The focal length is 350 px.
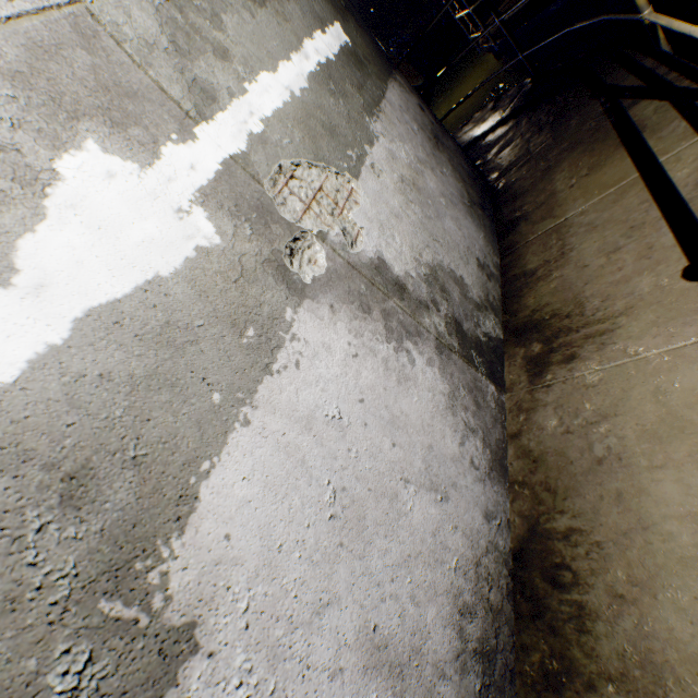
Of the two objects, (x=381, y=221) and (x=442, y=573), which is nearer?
(x=442, y=573)

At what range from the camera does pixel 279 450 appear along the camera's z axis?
3.20 ft

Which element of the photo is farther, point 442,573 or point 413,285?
point 413,285

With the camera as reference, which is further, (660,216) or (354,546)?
(660,216)

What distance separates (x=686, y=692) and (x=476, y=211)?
9.01 feet

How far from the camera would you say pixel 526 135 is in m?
3.44

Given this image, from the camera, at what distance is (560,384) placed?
5.60ft

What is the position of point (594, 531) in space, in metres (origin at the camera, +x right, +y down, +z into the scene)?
(0.90, 0.67, 1.28)

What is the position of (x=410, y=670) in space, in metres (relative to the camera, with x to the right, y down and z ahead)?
(0.18, 0.91, 0.99)

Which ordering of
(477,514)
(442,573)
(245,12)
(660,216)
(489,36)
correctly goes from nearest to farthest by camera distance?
(442,573) < (477,514) < (245,12) < (660,216) < (489,36)

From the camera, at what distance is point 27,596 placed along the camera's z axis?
587mm

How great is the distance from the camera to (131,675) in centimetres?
64

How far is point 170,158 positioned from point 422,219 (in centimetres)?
143

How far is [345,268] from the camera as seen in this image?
1.45 m

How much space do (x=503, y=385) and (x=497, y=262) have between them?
1104mm

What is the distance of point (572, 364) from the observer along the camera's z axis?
1.71 meters

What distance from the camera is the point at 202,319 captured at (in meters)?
0.96

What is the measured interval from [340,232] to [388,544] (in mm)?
1207

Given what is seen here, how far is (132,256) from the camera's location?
0.89 metres

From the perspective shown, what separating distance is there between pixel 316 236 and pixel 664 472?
1.53m

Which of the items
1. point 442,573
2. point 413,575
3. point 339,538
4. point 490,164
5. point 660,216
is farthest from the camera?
point 490,164

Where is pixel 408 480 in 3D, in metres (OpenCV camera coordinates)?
(0.21, 0.47, 1.25)

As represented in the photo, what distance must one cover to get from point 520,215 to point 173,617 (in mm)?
3118
